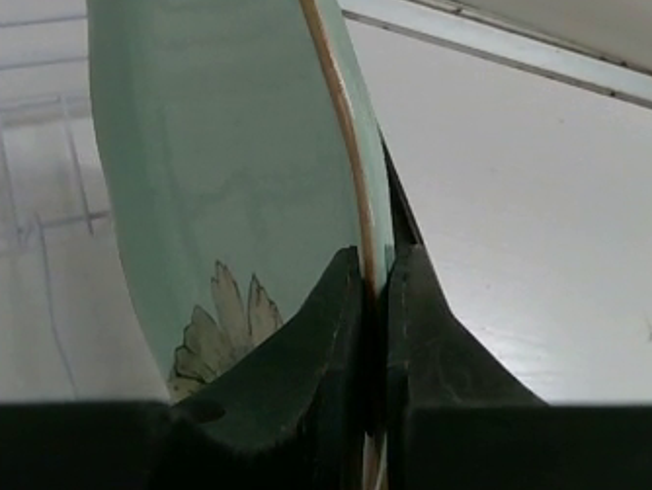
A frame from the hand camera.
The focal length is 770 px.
plate visible = Yep
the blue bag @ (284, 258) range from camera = Not in this picture
straight-line distance pixel (108, 231) to pixel (34, 145) = 0.06 m
